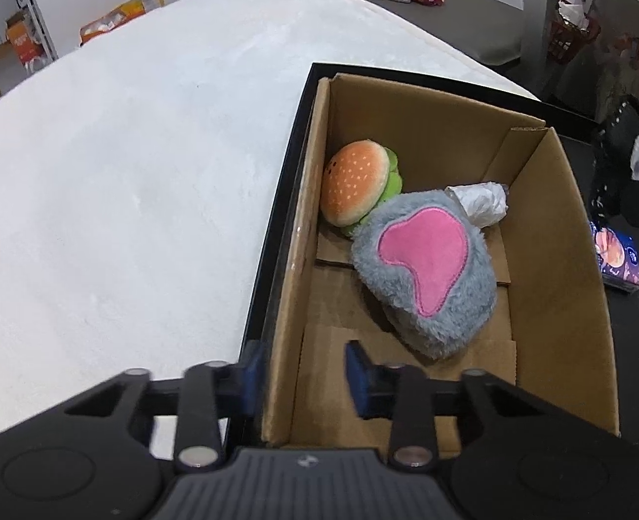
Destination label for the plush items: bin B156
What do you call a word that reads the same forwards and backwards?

A palindrome

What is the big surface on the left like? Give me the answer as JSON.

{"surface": "large, plain and smooth", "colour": "white"}

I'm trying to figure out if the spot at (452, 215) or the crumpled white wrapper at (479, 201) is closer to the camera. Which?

spot at (452, 215)

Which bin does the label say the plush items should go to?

The plush items should go to bin B156.

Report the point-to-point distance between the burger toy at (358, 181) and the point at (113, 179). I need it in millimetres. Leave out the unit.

224

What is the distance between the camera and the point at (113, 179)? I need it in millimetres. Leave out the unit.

291

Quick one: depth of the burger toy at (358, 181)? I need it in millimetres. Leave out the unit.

219

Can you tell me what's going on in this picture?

A black gripper is held over an open cardboard box containing a plush burger, a fluffy grey item with a pink patch and a crumpled white item.

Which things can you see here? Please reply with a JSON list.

["cardboard box", "plush burger toy", "fluffy grey item with a pink patch", "crumpled white item", "white surface", "black gripper", "purple package"]

